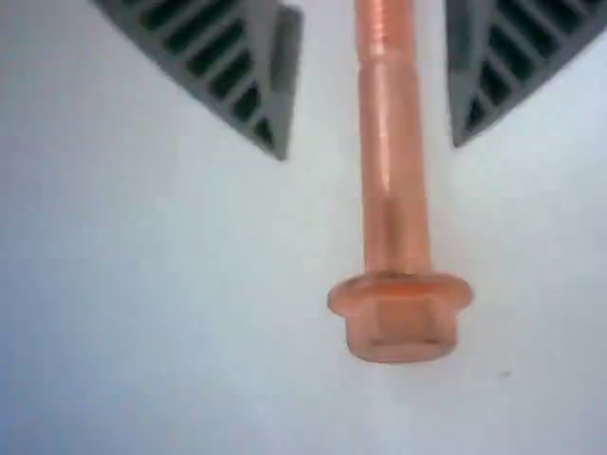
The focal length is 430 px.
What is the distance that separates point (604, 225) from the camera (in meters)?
0.148

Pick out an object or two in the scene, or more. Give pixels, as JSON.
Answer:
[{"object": "bolt", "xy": [394, 218]}]

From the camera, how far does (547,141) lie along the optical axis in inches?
5.47
